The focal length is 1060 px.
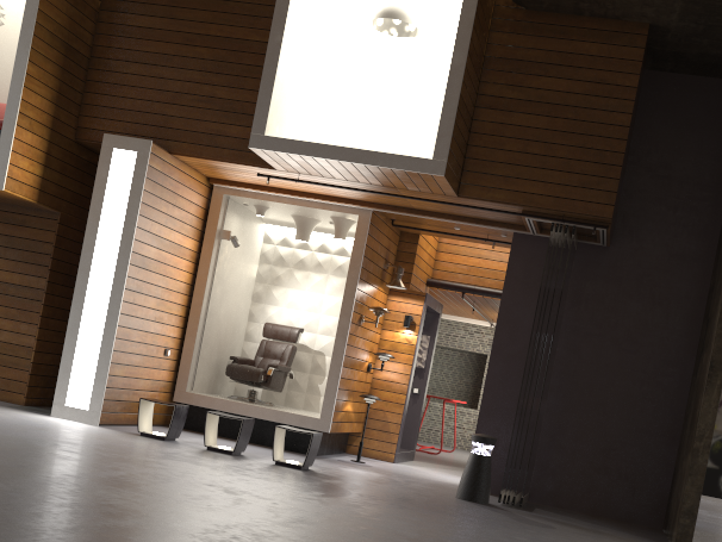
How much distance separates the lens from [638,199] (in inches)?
475

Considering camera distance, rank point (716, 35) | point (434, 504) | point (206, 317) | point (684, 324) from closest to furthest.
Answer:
point (434, 504)
point (716, 35)
point (684, 324)
point (206, 317)

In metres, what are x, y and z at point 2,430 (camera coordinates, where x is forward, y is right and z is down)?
(9.01, -3.07, 1.37)

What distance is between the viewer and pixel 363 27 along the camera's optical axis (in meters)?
12.4

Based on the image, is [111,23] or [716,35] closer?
[716,35]

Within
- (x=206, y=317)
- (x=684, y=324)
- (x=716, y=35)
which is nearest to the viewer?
(x=716, y=35)

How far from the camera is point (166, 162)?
11853mm

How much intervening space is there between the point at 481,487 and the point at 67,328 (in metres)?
4.73

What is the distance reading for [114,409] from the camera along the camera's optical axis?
11.5 m

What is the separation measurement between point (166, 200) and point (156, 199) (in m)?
0.26

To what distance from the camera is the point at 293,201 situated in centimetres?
1285

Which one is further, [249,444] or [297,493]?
[249,444]

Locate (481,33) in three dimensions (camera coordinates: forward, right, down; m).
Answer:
(10.94, 1.22, -2.36)

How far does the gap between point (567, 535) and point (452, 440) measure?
12.5 metres

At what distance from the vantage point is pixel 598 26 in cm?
1103

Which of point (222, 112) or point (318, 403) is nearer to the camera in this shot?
point (222, 112)

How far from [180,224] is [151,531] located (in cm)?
725

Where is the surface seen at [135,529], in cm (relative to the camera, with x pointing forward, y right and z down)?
(548, -119, 136)

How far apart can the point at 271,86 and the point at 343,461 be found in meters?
4.55

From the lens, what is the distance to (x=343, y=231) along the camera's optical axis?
13154 millimetres

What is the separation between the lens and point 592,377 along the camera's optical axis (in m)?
11.9

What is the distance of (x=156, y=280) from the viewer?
474 inches

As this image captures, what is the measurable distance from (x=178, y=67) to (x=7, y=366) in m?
3.87
